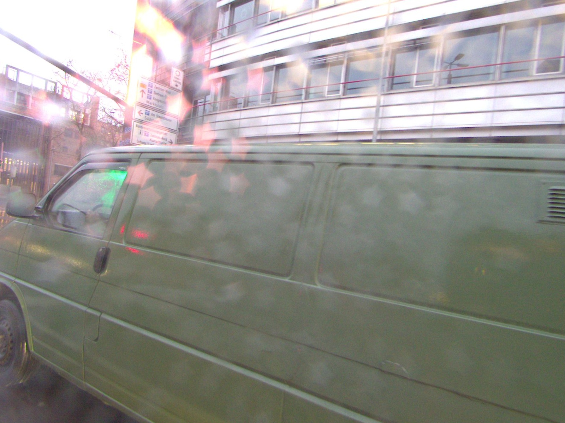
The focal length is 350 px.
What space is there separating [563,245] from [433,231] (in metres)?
0.35

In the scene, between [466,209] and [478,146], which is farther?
[478,146]

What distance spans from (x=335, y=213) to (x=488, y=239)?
52 cm

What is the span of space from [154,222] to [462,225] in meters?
1.53

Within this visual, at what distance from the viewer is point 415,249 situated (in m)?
1.21

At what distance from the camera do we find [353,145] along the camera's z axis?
1595 mm

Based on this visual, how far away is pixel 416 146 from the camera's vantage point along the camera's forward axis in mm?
1512

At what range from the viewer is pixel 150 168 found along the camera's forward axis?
2.11 meters

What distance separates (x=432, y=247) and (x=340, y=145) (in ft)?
2.14

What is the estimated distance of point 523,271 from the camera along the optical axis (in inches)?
42.2

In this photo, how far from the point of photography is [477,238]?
116 centimetres

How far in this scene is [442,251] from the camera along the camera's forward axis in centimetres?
119

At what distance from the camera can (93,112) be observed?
46.6 ft

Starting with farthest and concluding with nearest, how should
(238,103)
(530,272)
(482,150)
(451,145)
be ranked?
(238,103) → (451,145) → (482,150) → (530,272)

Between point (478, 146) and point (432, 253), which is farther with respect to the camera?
point (478, 146)

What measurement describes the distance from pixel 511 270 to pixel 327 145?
92 centimetres

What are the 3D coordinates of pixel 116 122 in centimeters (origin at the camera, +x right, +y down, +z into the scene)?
(-714, -368, 1469)

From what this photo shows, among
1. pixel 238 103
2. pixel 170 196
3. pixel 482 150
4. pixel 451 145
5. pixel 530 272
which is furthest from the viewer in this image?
pixel 170 196

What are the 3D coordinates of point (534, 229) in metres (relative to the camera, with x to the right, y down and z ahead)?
(0.76, 0.05, 1.09)

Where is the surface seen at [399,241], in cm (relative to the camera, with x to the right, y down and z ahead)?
(40, 10, 123)

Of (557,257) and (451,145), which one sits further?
(451,145)

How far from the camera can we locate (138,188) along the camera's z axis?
208 centimetres

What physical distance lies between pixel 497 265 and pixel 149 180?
5.91 feet
